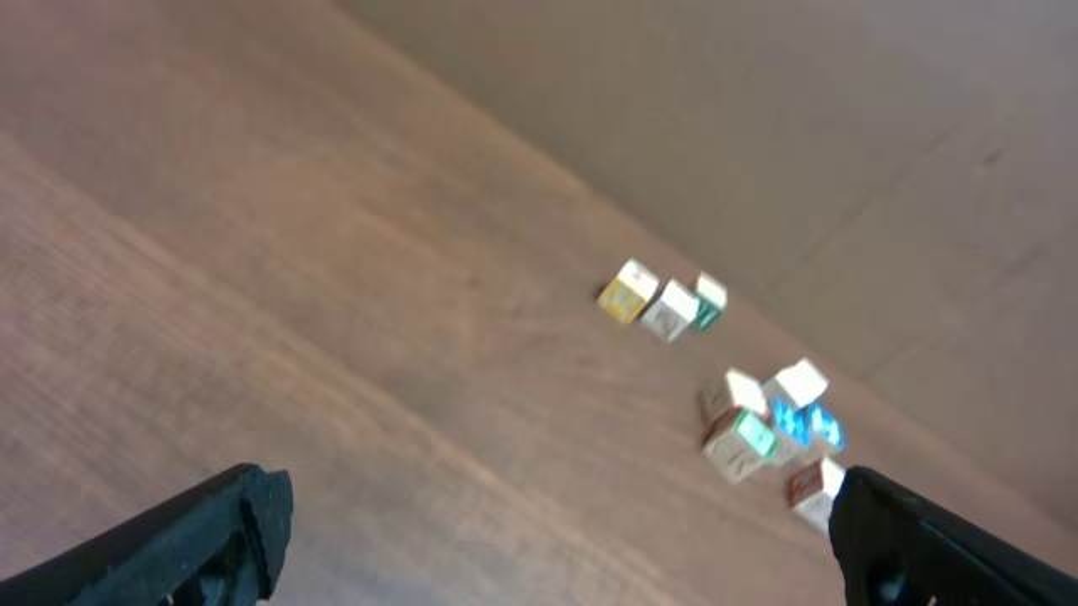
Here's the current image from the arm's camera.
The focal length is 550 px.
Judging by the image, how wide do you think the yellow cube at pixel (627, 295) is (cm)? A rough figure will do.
approx. 3 cm
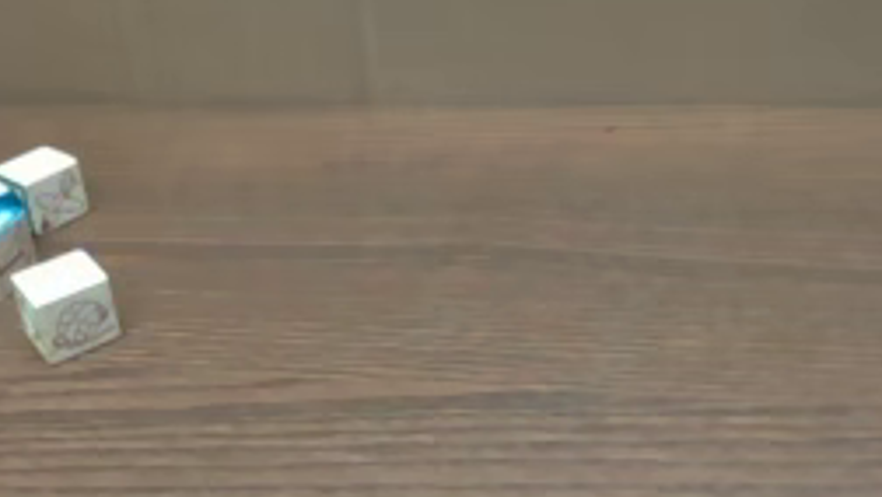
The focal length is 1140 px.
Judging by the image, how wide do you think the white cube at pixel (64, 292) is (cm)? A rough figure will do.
approx. 3 cm
